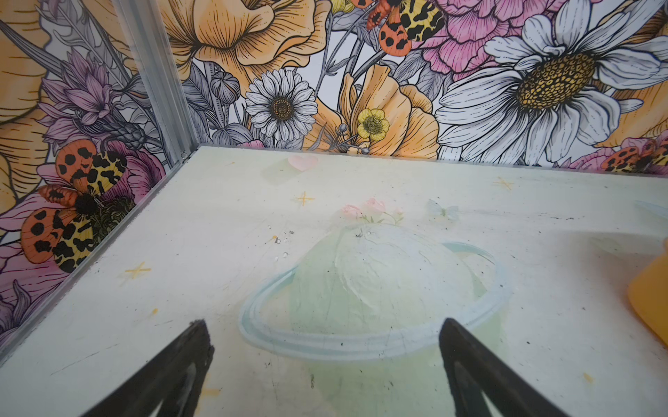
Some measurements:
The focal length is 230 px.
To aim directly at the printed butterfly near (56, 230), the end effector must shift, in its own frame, down.
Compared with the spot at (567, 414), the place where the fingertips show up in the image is higher.
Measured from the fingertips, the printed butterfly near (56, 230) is 35.8 centimeters away.
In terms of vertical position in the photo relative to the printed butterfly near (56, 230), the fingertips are further down.
